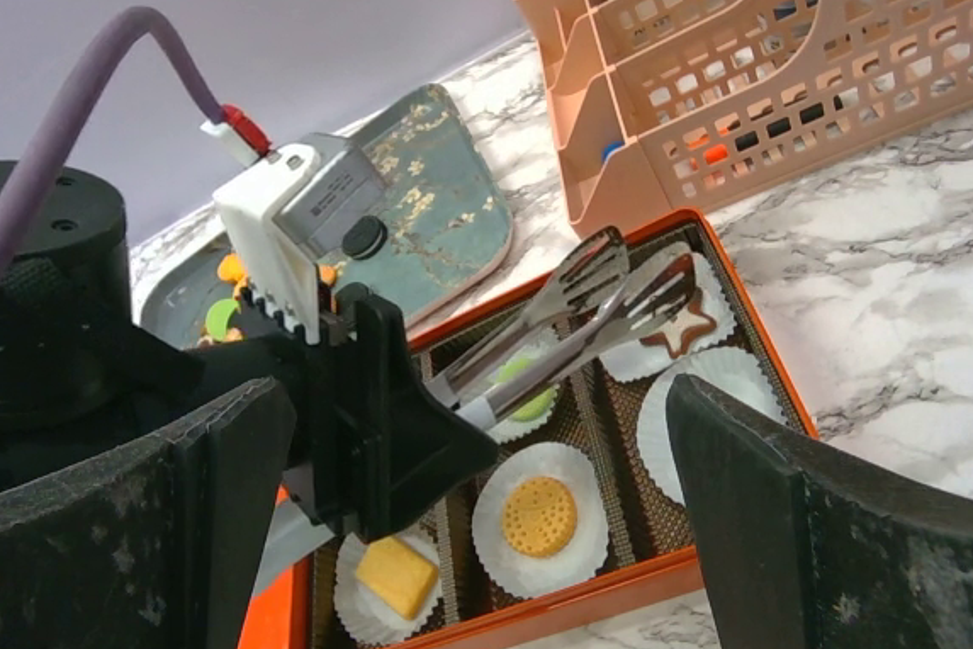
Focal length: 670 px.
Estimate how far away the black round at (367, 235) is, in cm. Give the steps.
True span: about 4.6 cm
Endpoints: (347, 256), (381, 222)
Span in the image = sqrt((381 - 347)^2 + (256 - 222)^2) = 48 px
Distance = focal length * true span / span in the image = 670 * 4.6 / 48 = 64.2 cm
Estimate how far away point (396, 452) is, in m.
0.282
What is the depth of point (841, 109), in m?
0.411
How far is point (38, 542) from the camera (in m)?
0.070
